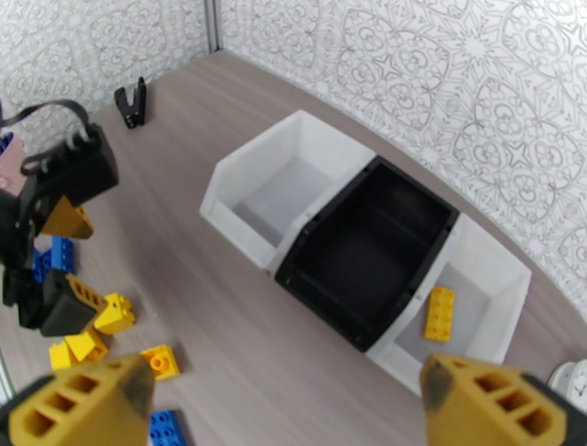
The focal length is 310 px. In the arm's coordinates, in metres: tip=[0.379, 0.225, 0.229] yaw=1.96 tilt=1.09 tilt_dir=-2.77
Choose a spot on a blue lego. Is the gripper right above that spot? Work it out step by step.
Blue lego: at (163, 429)
Spot straight below the gripper: (286, 399)
Offset right in the picture: about -0.120 m
Offset up in the picture: about -0.045 m
Picture right, in the arm's axes = (cos(yaw), sin(yaw)) = (cos(1.96), sin(1.96)) = (-0.379, 0.925)
Picture up, in the arm's axes = (-sin(yaw), cos(yaw)) = (-0.925, -0.379)
Move = offset right * picture right + offset up * picture up = -0.120 * (-0.379, 0.925) + (-0.045) * (-0.925, -0.379) = (0.087, -0.094) m
New position = tip + move = (0.379, 0.225) + (0.087, -0.094) = (0.466, 0.131) m
Length of the move = sqrt(0.087^2 + (-0.094)^2) = 0.128 m
Lined up (within 0.02 m)? 0.128 >= 0.02, so no
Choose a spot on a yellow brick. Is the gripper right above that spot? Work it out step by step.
Yellow brick: at (441, 302)
Spot straight below the gripper: (286, 399)
Offset right in the picture: about 0.177 m
Offset up in the picture: about 0.093 m
Picture right, in the arm's axes = (cos(yaw), sin(yaw)) = (cos(1.96), sin(1.96)) = (-0.379, 0.925)
Picture up, in the arm's axes = (-sin(yaw), cos(yaw)) = (-0.925, -0.379)
Move = offset right * picture right + offset up * picture up = 0.177 * (-0.379, 0.925) + 0.093 * (-0.925, -0.379) = (-0.153, 0.128) m
New position = tip + move = (0.379, 0.225) + (-0.153, 0.128) = (0.226, 0.353) m
Length of the move = sqrt((-0.153)^2 + 0.128^2) = 0.199 m
Lined up (within 0.02 m)? 0.199 >= 0.02, so no
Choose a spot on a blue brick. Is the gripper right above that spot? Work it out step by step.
Blue brick: at (62, 246)
Spot straight below the gripper: (286, 399)
Offset right in the picture: about -0.300 m
Offset up in the picture: about 0.148 m
Picture right, in the arm's axes = (cos(yaw), sin(yaw)) = (cos(1.96), sin(1.96)) = (-0.379, 0.925)
Picture up, in the arm's axes = (-sin(yaw), cos(yaw)) = (-0.925, -0.379)
Move = offset right * picture right + offset up * picture up = -0.300 * (-0.379, 0.925) + 0.148 * (-0.925, -0.379) = (-0.023, -0.334) m
New position = tip + move = (0.379, 0.225) + (-0.023, -0.334) = (0.356, -0.109) m
Length of the move = sqrt((-0.023)^2 + (-0.334)^2) = 0.335 m
Lined up (within 0.02 m)? 0.335 >= 0.02, so no
